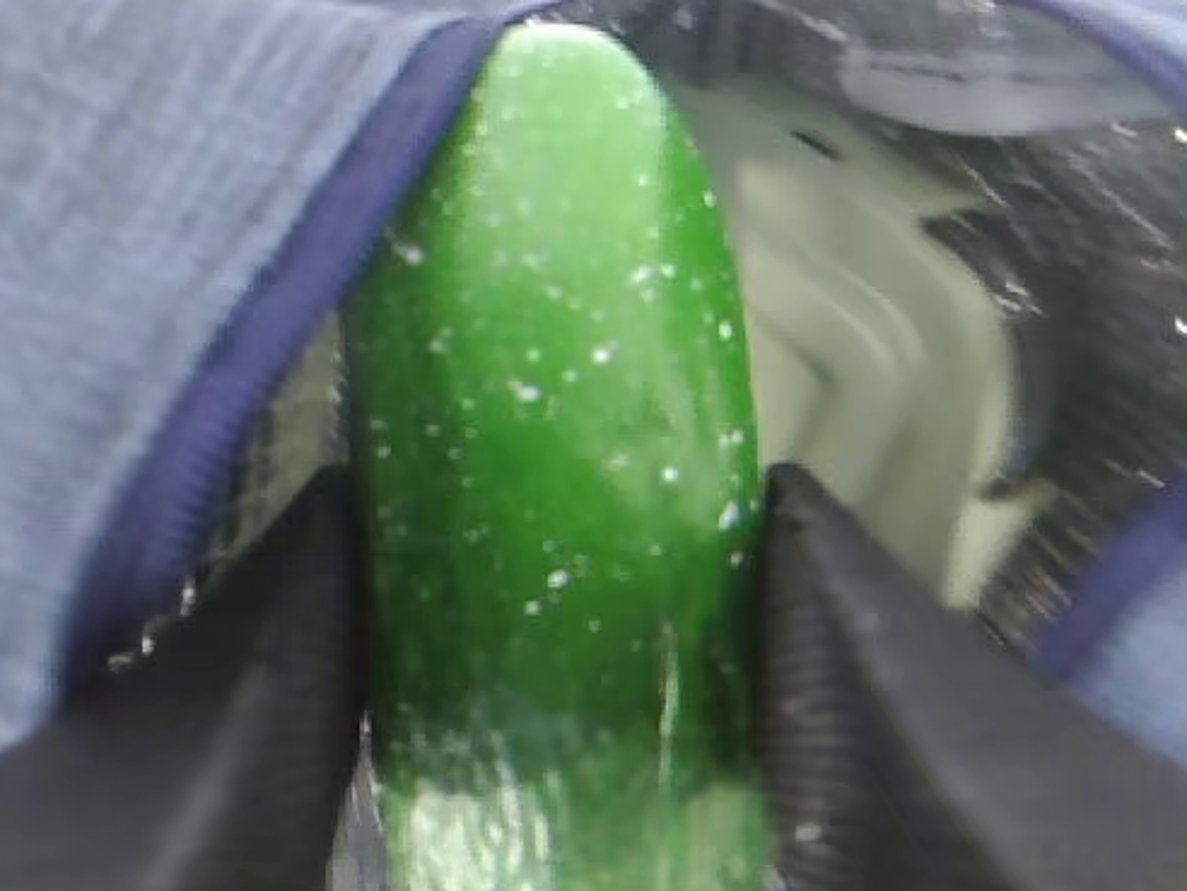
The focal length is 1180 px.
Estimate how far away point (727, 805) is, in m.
0.102
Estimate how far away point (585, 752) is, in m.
0.099
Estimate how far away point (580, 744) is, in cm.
9.9
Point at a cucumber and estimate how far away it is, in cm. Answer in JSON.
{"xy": [551, 488], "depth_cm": 9.7}
